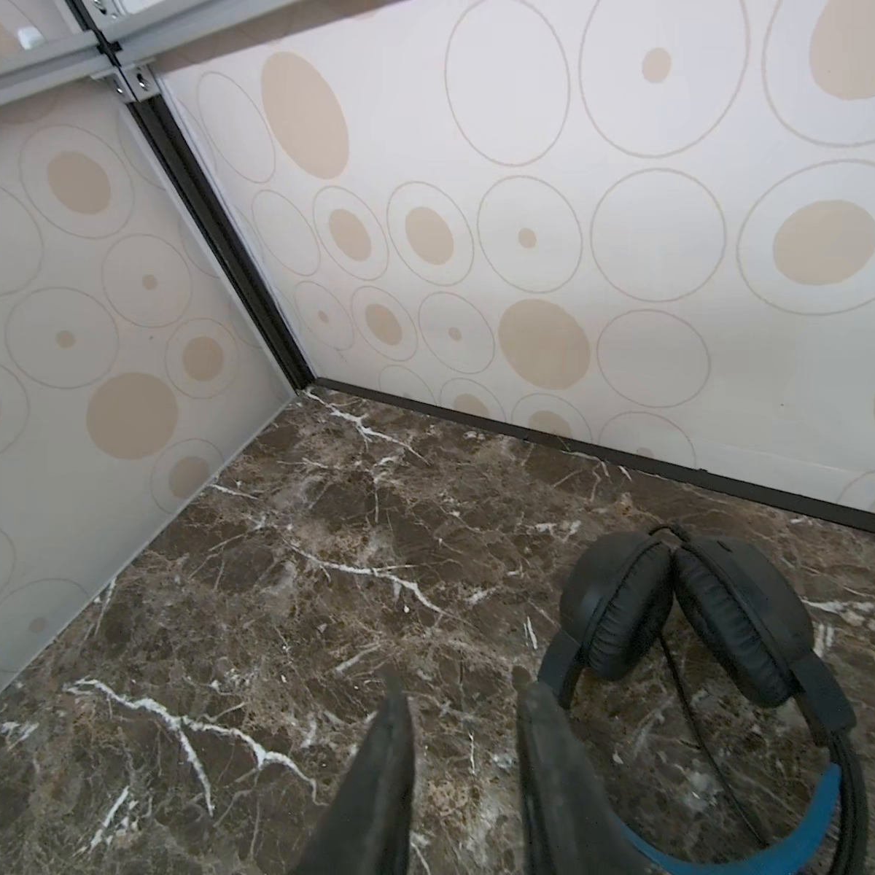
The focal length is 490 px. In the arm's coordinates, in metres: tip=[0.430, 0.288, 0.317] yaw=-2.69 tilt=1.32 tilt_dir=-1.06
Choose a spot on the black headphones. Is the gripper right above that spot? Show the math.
Black headphones: at (743, 609)
Where the gripper would land: below the image
Error right in the image ≈ 0.125 m
Error up in the image ≈ 0.115 m
Image right, in the arm's axes = (cos(yaw), sin(yaw)) = (cos(-2.69), sin(-2.69)) = (-0.900, -0.436)
Image up, in the arm's axes = (-sin(yaw), cos(yaw)) = (0.436, -0.900)
Move = error right * image right + error up * image up = 0.125 * (-0.900, -0.436) + 0.115 * (0.436, -0.900) = (-0.062, -0.158) m
Goal = tip + move = (0.430, 0.288) + (-0.062, -0.158) = (0.368, 0.130) m
Distance to move = sqrt((-0.062)^2 + (-0.158)^2) = 0.170 m
Lined up (within 0.02 m)? 0.170 >= 0.02, so no
